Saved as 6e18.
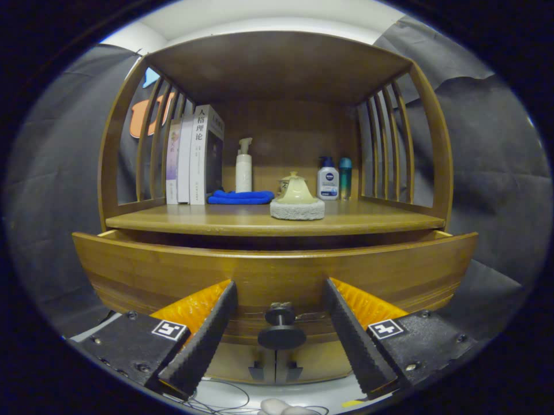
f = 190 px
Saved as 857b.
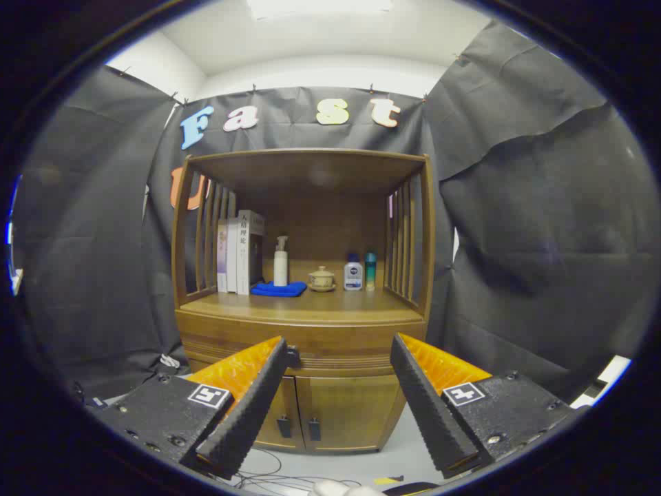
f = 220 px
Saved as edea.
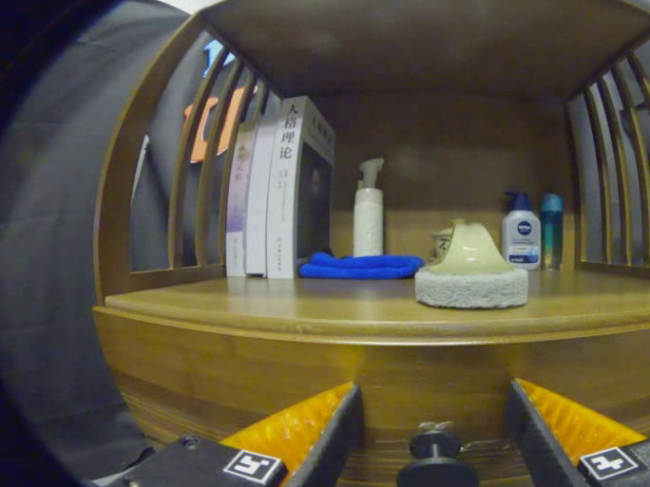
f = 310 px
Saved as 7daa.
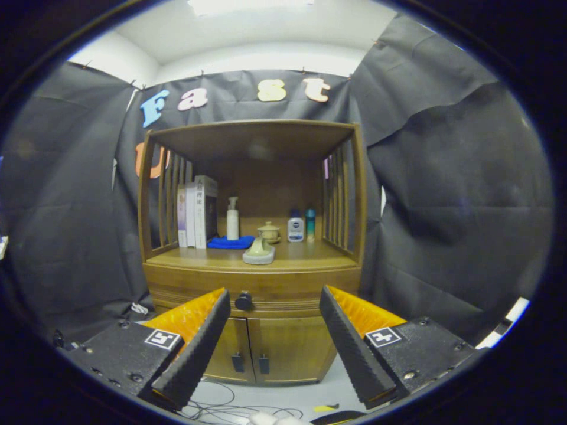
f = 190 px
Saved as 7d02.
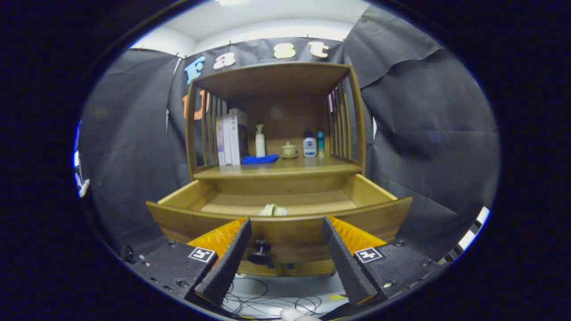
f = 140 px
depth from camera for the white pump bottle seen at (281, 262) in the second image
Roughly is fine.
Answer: About 703 millimeters.
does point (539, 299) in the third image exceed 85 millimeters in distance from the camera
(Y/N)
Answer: Y.
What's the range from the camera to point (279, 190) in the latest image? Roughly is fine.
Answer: About 502 millimeters.
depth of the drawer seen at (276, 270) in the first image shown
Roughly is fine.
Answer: About 137 millimeters.
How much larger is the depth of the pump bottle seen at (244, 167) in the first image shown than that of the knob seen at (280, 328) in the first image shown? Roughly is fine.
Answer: About 385 millimeters.
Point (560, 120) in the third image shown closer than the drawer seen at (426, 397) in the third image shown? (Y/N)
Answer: N.
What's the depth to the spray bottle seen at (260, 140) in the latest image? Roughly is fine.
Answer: About 674 millimeters.
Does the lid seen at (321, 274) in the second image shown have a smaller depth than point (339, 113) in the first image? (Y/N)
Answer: N.
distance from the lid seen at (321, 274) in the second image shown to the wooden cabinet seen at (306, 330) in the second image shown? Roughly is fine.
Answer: About 299 millimeters.
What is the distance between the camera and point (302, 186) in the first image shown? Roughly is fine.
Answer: About 248 millimeters.
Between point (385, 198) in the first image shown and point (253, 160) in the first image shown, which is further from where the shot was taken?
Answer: Point (253, 160) in the first image shown.
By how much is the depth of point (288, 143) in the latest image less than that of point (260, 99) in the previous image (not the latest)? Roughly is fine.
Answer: 400 millimeters.
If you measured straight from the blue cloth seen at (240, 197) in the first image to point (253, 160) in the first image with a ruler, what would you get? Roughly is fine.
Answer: About 184 millimeters.
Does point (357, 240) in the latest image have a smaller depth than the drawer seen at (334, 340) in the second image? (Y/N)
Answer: Y.
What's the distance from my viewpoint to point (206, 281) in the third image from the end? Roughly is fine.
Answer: About 352 millimeters.
